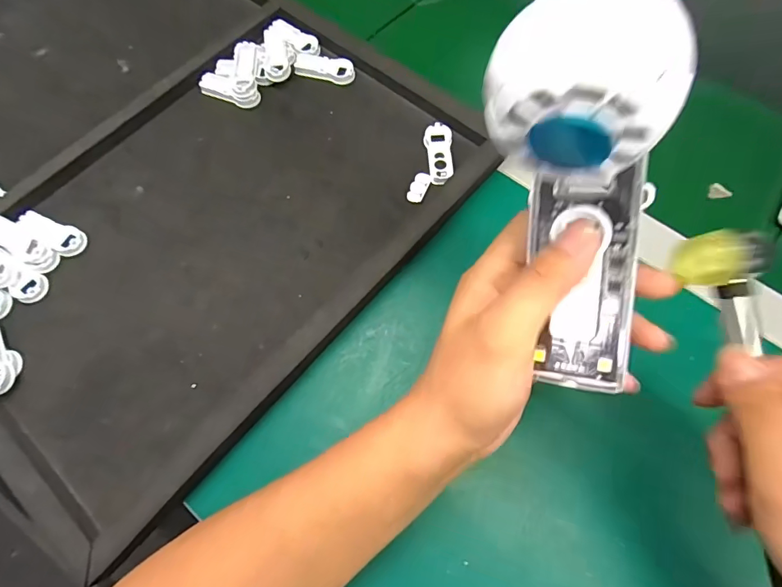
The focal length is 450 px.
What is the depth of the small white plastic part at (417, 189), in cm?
36.7
